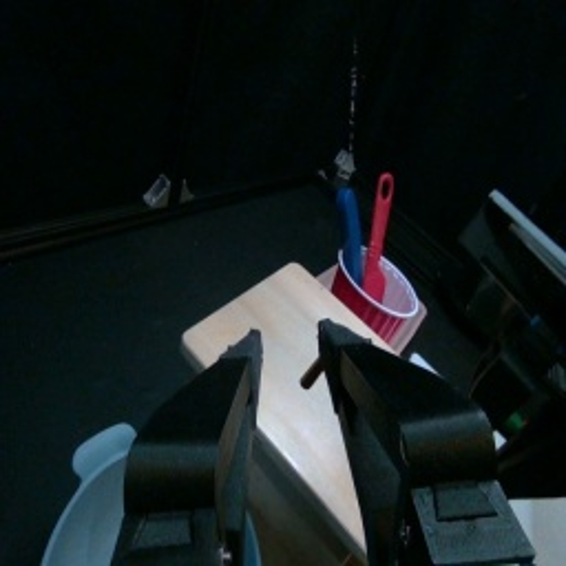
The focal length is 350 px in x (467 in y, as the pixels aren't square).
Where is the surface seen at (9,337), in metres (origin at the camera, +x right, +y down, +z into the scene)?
(-0.233, 0.034, 0.291)

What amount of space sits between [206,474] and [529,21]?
87.9cm

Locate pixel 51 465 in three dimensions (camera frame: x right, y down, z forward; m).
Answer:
(-0.167, 0.099, 0.247)

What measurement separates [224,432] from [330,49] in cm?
67.9

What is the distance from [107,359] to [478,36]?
0.82 meters

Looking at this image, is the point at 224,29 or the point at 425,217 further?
the point at 425,217

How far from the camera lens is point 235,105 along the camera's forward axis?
515 millimetres

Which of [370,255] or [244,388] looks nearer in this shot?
[244,388]

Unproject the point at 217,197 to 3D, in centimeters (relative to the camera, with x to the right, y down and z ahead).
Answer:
(-10.4, -10.2, 55.0)

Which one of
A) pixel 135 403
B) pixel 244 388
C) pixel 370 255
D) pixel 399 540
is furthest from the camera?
pixel 370 255

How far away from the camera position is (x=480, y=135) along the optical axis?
75.1 centimetres

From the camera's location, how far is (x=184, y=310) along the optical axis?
392 mm

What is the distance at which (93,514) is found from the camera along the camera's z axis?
0.21 metres

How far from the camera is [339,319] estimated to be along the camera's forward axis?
0.31 metres

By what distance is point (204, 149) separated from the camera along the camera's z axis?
1.640 feet

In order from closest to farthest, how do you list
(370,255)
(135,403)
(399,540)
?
(399,540) < (135,403) < (370,255)

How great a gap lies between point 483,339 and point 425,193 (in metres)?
0.33

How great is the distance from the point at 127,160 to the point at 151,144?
0.04 meters

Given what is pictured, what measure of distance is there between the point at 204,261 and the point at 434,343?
0.38 meters

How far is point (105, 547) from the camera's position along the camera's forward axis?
8.57 inches

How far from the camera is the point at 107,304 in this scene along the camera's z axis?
1.157 ft

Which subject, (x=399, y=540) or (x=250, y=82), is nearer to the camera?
(x=399, y=540)

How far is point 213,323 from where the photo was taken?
0.803 ft
